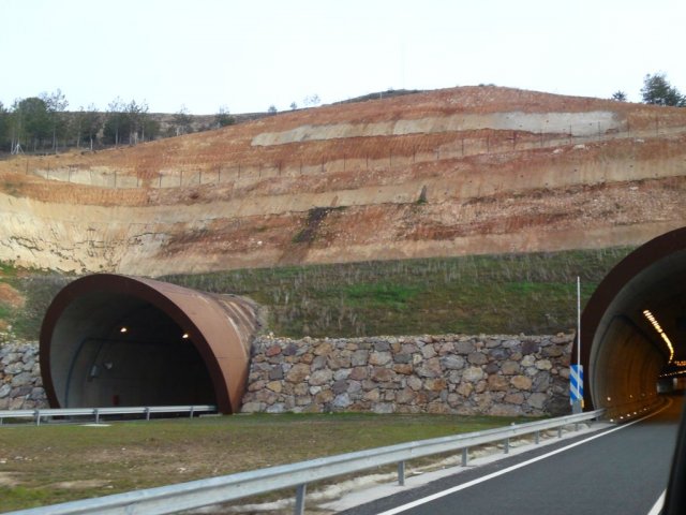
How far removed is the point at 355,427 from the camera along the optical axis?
23.4 metres

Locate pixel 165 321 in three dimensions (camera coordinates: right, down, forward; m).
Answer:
(-7.72, 2.77, 36.28)

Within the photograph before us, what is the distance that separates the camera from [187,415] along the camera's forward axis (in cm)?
3303

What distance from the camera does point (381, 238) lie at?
2346 inches

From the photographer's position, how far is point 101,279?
29719mm

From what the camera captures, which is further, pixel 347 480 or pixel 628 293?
pixel 628 293

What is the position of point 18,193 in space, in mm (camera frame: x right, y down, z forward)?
(-26313, -5176, 67688)

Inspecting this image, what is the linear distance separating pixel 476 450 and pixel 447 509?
8784 mm

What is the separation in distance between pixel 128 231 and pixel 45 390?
40020 millimetres

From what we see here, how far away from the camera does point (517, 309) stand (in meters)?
36.7

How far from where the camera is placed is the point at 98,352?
33562 millimetres

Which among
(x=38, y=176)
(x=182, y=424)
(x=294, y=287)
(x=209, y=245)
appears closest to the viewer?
(x=182, y=424)

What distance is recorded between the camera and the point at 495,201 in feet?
204

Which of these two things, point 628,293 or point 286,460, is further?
point 628,293

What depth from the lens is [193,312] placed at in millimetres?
29391

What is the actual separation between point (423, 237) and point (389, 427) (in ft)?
118

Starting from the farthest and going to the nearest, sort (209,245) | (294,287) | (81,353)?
(209,245), (294,287), (81,353)

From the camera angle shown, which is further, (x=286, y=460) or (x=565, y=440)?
(x=565, y=440)

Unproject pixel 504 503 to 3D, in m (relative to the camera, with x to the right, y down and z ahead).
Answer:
(2.02, 3.08, 10.43)

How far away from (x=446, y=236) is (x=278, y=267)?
39.2ft

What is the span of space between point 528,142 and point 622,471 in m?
67.8

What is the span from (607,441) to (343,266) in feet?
108

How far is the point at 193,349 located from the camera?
3962 cm
